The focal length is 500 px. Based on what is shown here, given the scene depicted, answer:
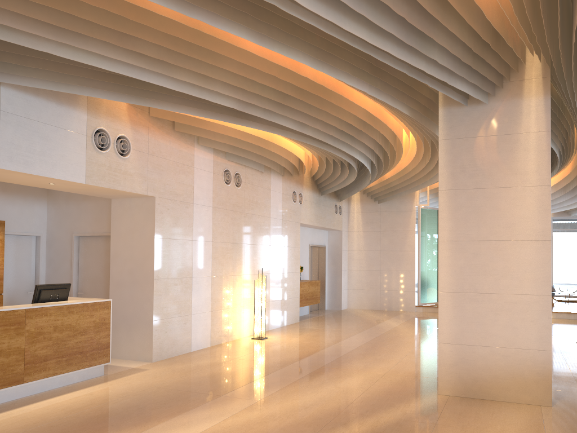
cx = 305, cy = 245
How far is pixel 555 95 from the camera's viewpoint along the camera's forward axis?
281 inches

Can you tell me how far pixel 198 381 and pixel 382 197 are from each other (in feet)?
34.5

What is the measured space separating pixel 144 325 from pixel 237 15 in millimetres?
5289

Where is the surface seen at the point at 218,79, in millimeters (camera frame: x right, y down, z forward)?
(-990, -1885, 5693)

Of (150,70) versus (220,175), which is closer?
(150,70)

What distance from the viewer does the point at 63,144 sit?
6276 mm

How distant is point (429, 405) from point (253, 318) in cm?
578

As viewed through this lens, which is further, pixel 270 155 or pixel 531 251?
pixel 270 155

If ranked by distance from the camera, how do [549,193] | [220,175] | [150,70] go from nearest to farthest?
[150,70]
[549,193]
[220,175]

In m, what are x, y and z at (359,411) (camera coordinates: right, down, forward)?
(0.58, 1.79, 5.39)

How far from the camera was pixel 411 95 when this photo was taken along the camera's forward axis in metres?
6.22

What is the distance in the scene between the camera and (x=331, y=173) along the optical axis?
40.4ft

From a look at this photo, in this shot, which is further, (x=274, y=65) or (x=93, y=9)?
(x=274, y=65)

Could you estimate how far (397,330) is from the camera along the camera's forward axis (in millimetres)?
11741

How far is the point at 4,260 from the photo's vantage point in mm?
8405

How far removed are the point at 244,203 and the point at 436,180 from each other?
181 inches

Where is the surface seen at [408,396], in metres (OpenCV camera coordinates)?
(1.23, 1.81, 6.00)

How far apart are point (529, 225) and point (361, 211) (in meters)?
11.1

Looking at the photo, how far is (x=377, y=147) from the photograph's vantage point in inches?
378

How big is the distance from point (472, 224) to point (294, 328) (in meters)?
6.58

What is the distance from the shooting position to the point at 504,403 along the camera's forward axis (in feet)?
18.8

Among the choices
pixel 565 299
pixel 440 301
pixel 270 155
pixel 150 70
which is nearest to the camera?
pixel 150 70

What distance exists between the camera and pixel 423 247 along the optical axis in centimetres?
1620
